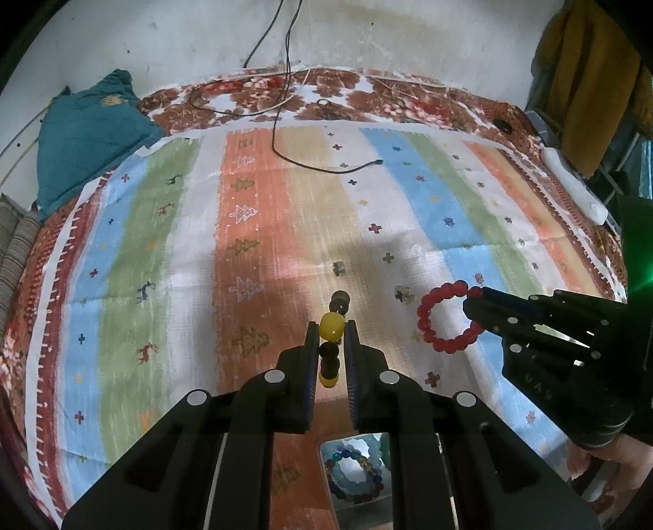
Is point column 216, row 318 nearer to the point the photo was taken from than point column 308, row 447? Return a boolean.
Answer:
false
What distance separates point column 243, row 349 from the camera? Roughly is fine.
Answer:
The camera is 25 cm from point column 243, row 349.
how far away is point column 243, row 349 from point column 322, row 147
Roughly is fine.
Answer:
It comes to 42 cm.
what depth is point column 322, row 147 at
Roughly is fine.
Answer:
It's about 48 cm away.
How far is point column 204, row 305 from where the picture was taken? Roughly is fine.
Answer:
27 cm, roughly.
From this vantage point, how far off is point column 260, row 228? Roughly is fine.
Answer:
Estimated at 35 cm.
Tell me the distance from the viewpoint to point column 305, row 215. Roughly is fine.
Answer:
Roughly 37 cm from the viewpoint.
